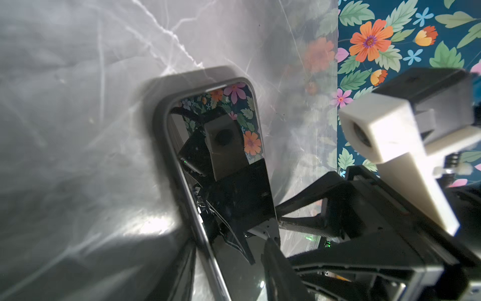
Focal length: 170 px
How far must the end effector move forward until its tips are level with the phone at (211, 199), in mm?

11

